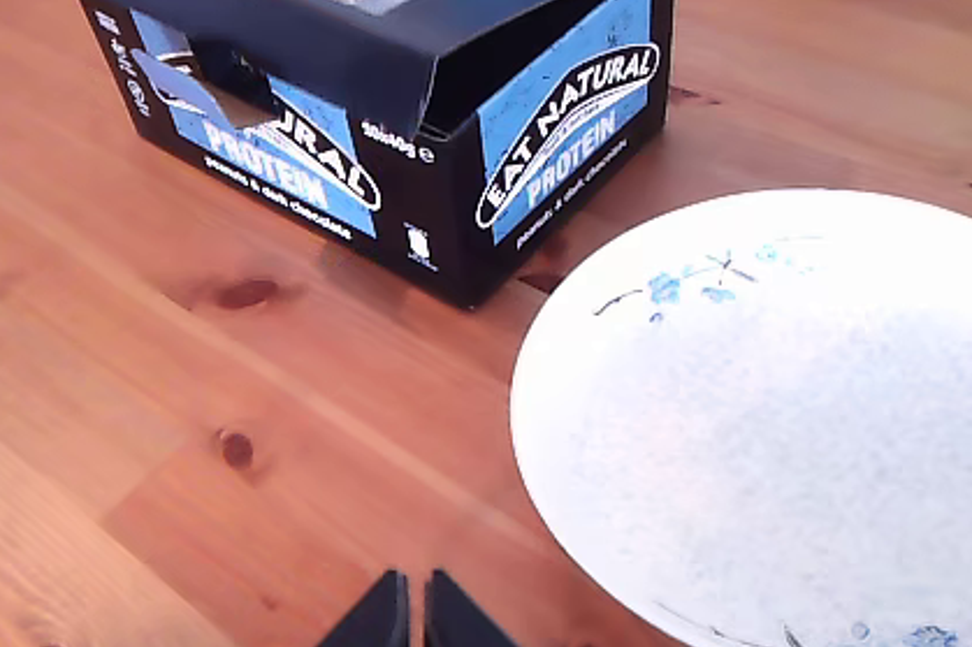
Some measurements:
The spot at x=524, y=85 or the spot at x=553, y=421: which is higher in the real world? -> The spot at x=524, y=85.
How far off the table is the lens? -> 317 millimeters.
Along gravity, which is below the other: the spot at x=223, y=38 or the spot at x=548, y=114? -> The spot at x=548, y=114.
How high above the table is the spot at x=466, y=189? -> 65 millimeters.
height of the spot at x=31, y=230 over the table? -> 0 millimeters.
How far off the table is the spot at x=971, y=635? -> 15 millimeters.
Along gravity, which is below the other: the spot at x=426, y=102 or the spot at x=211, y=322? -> The spot at x=211, y=322.
